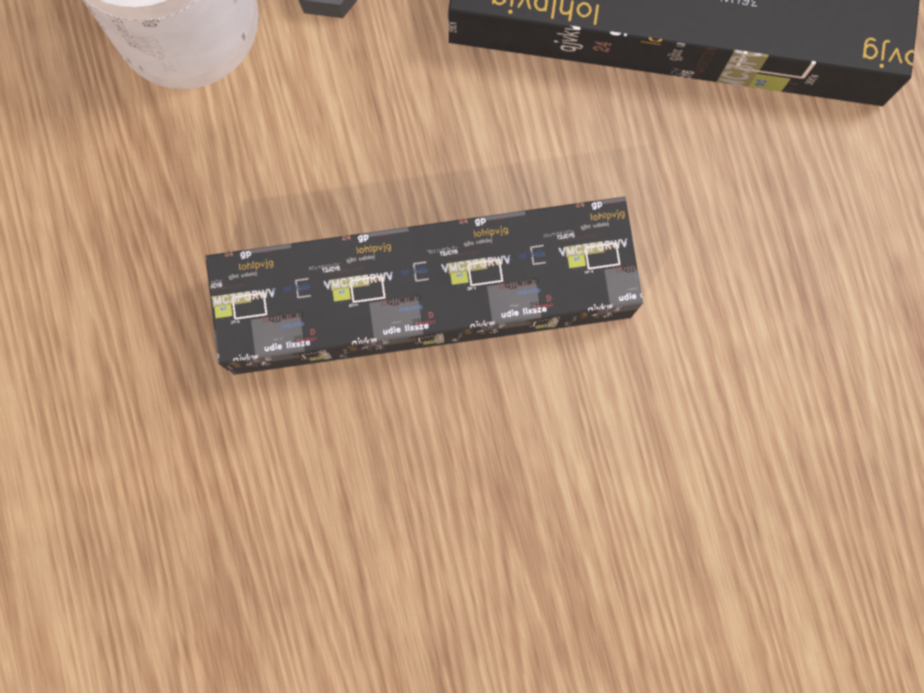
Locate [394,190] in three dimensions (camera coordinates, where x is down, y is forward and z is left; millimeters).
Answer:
(-72, 631, 31)

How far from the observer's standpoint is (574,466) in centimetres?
61.4

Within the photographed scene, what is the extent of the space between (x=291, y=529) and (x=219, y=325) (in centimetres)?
9.9

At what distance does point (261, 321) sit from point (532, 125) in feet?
0.522

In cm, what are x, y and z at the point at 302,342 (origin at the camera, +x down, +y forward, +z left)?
(-0.2, 57.9, 6.7)

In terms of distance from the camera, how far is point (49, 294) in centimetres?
62.4

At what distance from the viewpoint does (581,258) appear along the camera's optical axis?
1.916ft

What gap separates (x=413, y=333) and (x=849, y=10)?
237mm

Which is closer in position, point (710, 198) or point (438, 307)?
point (438, 307)

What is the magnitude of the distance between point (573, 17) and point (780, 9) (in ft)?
0.297

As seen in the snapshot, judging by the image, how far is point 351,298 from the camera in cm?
58.1

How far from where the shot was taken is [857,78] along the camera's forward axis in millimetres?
607

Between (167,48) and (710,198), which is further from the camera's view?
(710,198)

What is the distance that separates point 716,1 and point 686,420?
0.185 m

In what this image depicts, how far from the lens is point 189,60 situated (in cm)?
60.3

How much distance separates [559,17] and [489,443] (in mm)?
190

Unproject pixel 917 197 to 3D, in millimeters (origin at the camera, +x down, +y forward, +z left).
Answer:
(-69, 632, -209)

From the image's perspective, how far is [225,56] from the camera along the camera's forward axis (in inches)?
24.35

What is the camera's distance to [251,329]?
0.579 metres

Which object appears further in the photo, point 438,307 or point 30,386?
point 30,386

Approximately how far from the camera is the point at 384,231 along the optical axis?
58.5 cm
